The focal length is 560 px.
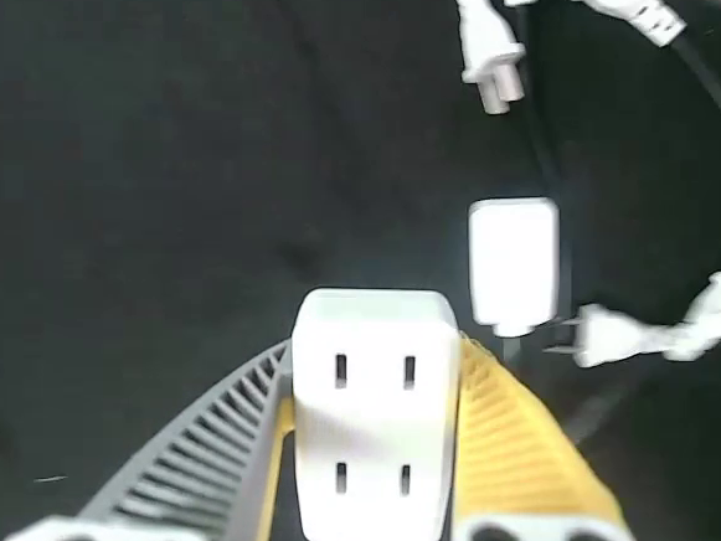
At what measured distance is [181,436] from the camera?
0.312 ft

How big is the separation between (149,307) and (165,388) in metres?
0.045

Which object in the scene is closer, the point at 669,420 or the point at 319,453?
the point at 319,453

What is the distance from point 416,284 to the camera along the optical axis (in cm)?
25.6

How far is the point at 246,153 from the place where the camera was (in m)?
0.257

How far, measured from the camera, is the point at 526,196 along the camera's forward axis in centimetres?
23.7

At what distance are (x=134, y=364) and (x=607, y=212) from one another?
0.788ft

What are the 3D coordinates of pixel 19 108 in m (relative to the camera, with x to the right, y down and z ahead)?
(-0.167, -0.079, 0.274)

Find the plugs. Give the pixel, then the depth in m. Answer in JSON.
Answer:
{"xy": [493, 56], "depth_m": 0.219}

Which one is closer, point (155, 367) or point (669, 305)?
point (669, 305)

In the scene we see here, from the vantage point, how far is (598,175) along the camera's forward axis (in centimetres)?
23.0

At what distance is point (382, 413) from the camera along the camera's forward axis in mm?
118

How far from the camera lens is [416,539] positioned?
13.1 centimetres

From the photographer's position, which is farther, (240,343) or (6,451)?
(6,451)

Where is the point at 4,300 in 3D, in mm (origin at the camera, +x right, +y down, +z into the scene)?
(-193, 17, 304)

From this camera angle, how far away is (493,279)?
23.0 centimetres

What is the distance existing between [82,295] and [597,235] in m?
0.251

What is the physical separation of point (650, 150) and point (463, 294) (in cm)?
9.3
